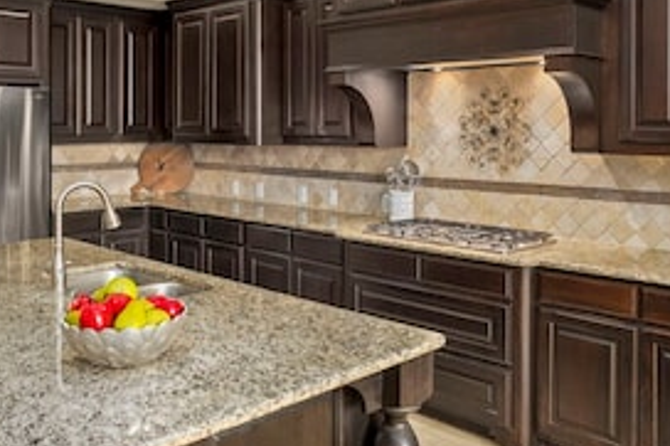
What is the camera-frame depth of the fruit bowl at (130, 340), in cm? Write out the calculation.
Edges: (62, 331), (184, 323)
Real size parallel to the image plane ≈ 28.2 cm
Apparent size = sqrt((184 - 62)^2 + (331 - 323)^2) = 122 px
Focal length ≈ 720 px
Depth = focal length * real size / apparent size = 720 * 28.2 / 122 = 166.4 cm
